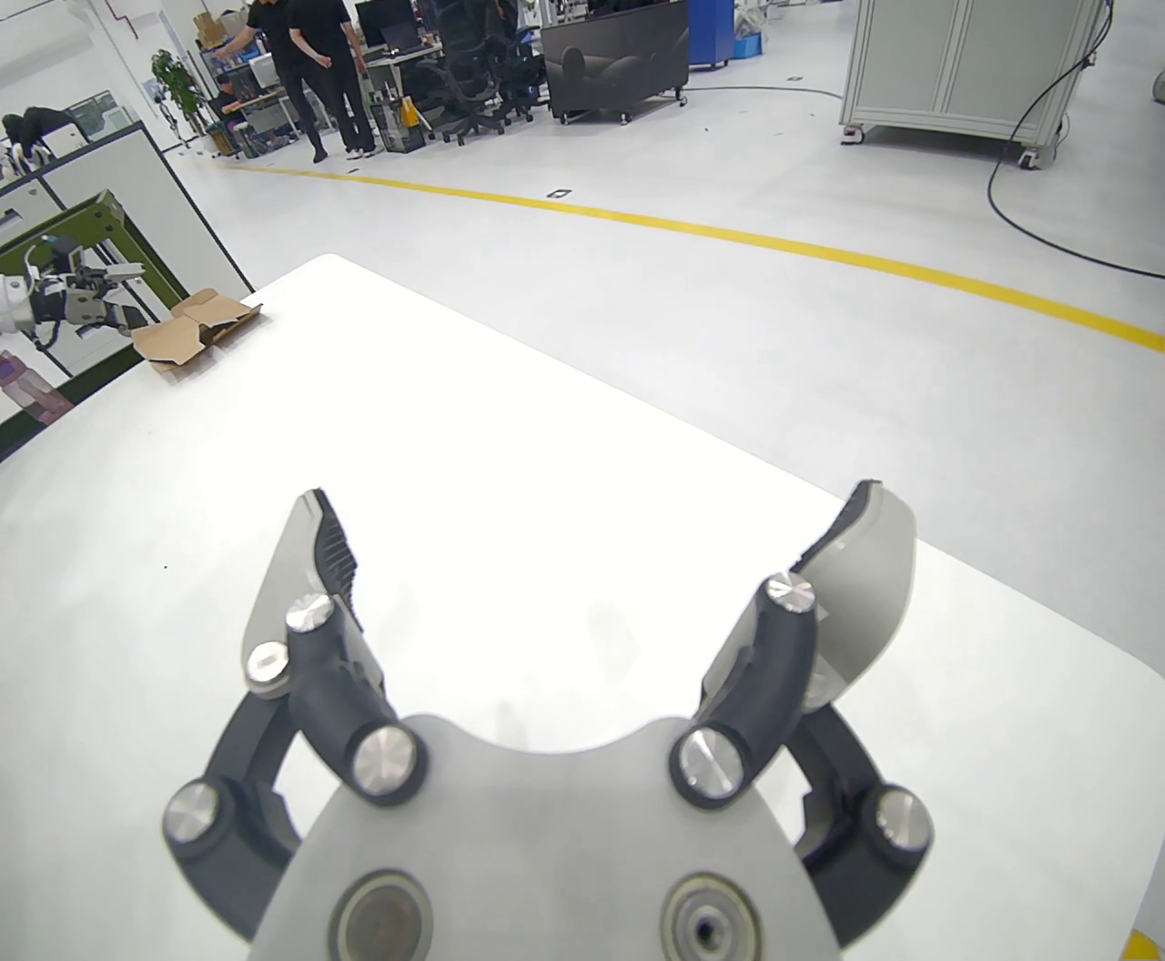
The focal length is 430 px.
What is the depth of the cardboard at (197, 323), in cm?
55.2
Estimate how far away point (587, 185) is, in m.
2.52
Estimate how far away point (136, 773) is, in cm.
24.0
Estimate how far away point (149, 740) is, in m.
0.25
